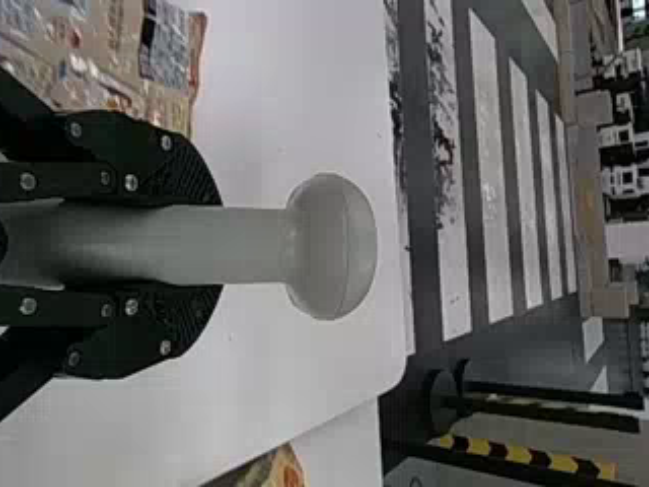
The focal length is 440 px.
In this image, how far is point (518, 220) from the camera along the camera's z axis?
143.16 inches

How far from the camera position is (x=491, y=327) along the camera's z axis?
2952 millimetres

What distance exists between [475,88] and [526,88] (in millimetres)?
1552

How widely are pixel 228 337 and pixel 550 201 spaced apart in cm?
505.1

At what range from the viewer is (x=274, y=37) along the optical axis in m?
0.430

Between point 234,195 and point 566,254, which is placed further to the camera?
point 566,254

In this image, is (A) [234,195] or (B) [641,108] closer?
(A) [234,195]

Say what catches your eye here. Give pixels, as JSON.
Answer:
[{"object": "scanner", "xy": [327, 246]}]

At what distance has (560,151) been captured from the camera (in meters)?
5.380

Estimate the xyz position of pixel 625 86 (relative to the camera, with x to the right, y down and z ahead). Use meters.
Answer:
(5.069, -2.652, 6.991)

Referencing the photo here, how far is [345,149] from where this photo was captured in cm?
50.6

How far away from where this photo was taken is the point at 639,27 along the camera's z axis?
37.556 feet

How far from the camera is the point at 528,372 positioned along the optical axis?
3571 millimetres

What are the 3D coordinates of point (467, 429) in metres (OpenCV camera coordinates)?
(0.752, 0.978, 2.261)

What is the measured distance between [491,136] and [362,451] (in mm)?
3134

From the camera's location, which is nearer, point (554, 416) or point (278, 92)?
point (278, 92)

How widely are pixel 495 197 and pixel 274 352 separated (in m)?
3.154

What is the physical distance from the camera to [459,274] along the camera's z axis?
2582 mm
